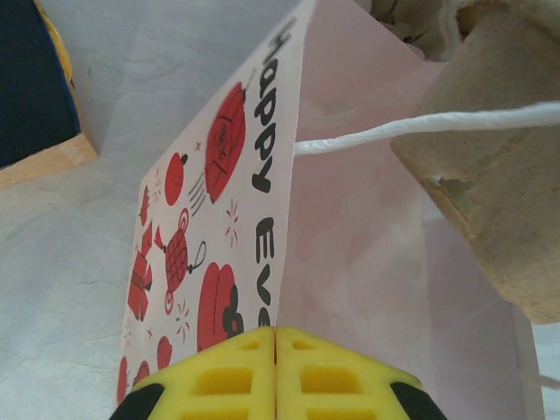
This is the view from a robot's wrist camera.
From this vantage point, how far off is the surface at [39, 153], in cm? 30.4 cm
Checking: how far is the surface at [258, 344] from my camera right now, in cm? 7.8 cm
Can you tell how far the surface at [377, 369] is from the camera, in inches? 2.7 in
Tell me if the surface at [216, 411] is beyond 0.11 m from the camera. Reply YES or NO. NO
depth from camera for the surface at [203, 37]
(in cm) 43.7 cm
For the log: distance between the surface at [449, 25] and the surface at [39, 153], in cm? 39.7 cm
